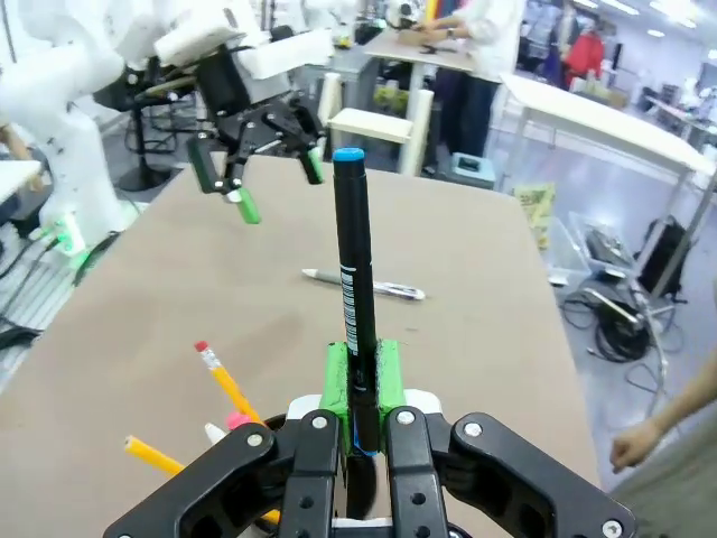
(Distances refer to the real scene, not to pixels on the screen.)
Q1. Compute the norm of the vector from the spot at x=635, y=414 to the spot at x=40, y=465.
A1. 5.9 ft

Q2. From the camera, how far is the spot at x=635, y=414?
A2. 4.3 ft

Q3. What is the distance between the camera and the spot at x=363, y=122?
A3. 4.9 ft

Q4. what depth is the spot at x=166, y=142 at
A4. 9.0 ft

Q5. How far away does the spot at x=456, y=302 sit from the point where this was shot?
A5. 1.5 ft

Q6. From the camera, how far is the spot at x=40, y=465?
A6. 0.8 ft

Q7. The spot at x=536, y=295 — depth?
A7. 1.6 ft

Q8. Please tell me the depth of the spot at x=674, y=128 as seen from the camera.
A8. 12.3 ft

